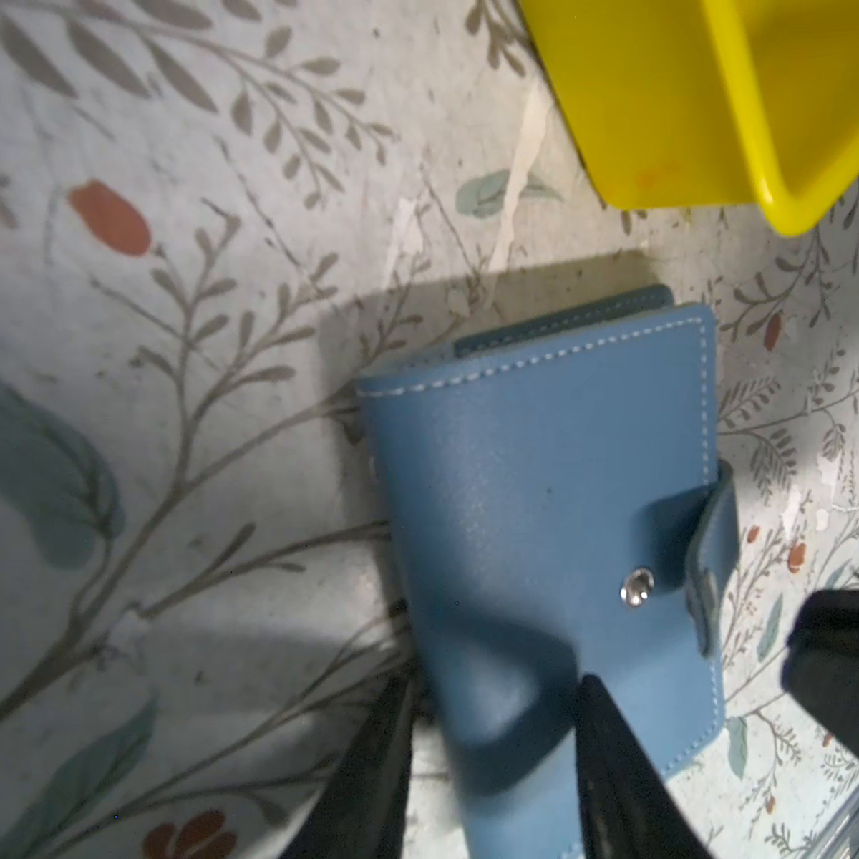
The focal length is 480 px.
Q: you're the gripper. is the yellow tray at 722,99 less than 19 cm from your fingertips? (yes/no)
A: Yes.
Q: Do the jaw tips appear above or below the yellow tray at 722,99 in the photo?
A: Below.
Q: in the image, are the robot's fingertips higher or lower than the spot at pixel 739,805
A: Higher.
